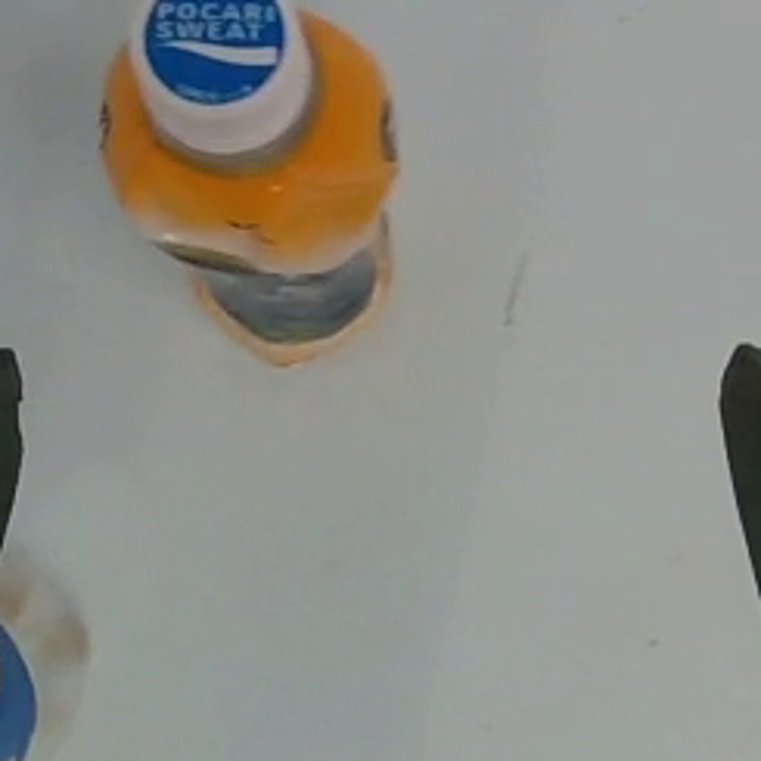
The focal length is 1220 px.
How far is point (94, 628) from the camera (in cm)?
39.7
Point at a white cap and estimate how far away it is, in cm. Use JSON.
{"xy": [222, 54], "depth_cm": 20.9}
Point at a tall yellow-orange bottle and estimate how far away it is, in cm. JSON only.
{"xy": [246, 132], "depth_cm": 21.8}
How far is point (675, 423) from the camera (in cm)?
41.0
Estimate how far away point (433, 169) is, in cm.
43.0
